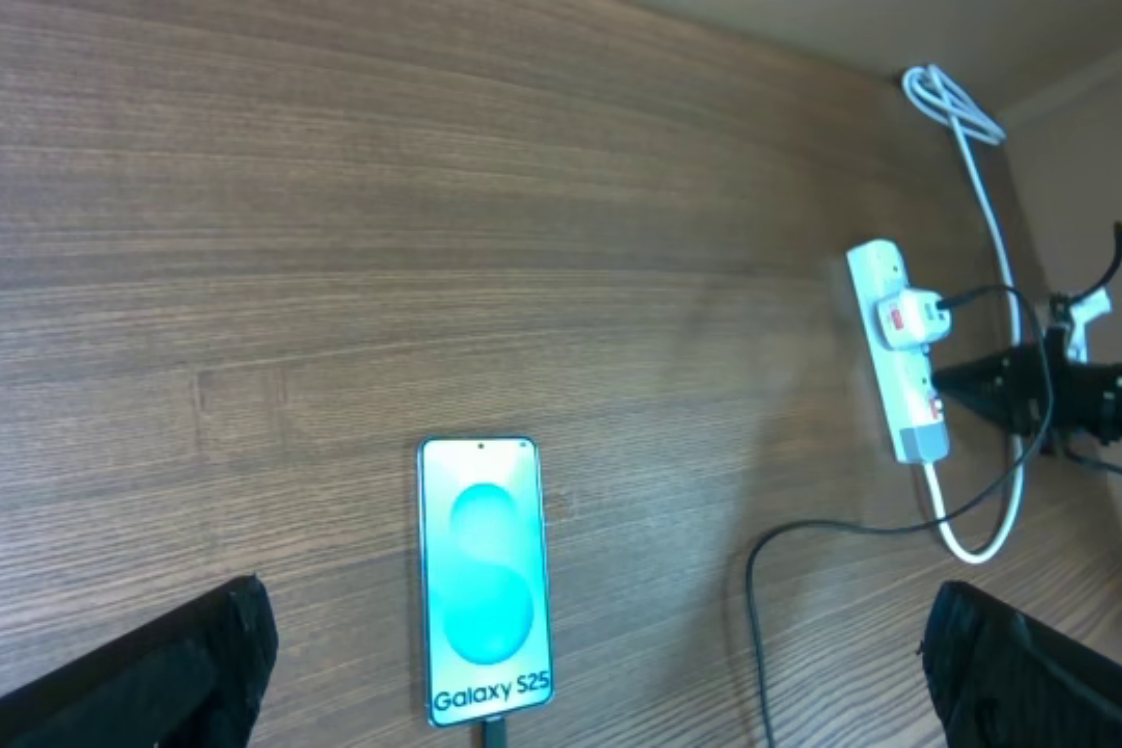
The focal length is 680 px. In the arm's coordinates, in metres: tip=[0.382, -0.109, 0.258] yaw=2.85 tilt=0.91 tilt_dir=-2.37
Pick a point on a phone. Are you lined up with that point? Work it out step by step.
Phone: at (481, 499)
Going straight down, the gripper lands at: (299, 593)
Offset right in the image ≈ 0.085 m
Offset up in the image ≈ 0.050 m
Image right, in the arm's axes = (cos(yaw), sin(yaw)) = (cos(2.85), sin(2.85)) = (-0.958, 0.287)
Image up, in the arm's axes = (-sin(yaw), cos(yaw)) = (-0.287, -0.958)
Move = offset right × image right + offset up × image up = 0.085 × (-0.958, 0.287) + 0.050 × (-0.287, -0.958) = (-0.096, -0.024) m
Target = tip + move = (0.382, -0.109) + (-0.096, -0.024) = (0.286, -0.133) m
Distance to move = √((-0.096)² + (-0.024)²) = 0.099 m
Lined up (within 0.02 m)? 0.099 ≥ 0.02, so no
